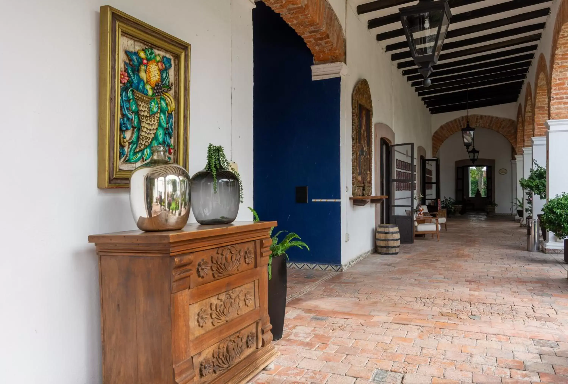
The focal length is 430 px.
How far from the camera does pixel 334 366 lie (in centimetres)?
275

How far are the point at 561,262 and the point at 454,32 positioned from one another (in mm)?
4293

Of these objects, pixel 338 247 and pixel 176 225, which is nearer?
pixel 176 225

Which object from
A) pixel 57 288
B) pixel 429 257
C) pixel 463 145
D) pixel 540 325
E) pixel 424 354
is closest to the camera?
pixel 57 288

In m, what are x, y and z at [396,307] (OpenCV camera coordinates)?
(1.06, 1.09, 4.06)

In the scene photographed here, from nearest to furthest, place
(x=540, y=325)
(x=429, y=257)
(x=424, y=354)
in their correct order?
(x=424, y=354)
(x=540, y=325)
(x=429, y=257)

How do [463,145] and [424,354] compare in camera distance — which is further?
[463,145]

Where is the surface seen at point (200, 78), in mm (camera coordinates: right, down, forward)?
(-593, -801, 3059)

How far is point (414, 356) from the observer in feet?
9.48

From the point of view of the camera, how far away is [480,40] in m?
8.27

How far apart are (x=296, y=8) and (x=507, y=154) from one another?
644 inches

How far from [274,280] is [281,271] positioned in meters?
0.10

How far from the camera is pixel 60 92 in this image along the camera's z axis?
206 centimetres

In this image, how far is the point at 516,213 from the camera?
17516 mm

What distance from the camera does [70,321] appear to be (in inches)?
82.3

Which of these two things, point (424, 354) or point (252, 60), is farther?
point (252, 60)

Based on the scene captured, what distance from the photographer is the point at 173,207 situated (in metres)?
2.10

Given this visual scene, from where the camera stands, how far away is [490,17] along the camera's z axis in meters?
7.38

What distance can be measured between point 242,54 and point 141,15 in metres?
1.22

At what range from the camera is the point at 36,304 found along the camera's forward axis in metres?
1.93

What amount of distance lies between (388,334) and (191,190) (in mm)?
1965

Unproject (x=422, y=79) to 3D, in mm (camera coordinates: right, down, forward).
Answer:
(3581, -2924, 11219)

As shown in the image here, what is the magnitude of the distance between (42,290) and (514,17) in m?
8.20
